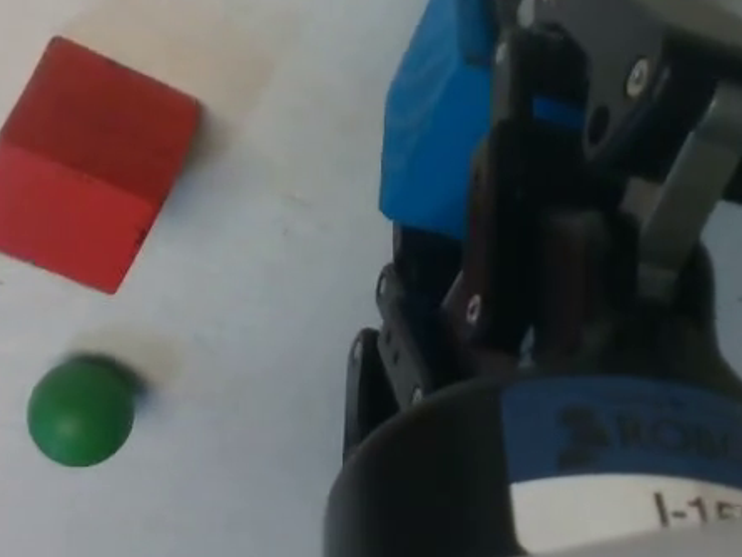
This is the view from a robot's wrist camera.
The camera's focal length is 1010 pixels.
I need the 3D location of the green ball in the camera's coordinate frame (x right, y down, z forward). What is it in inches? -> (-4.4, 2.8, 16.2)
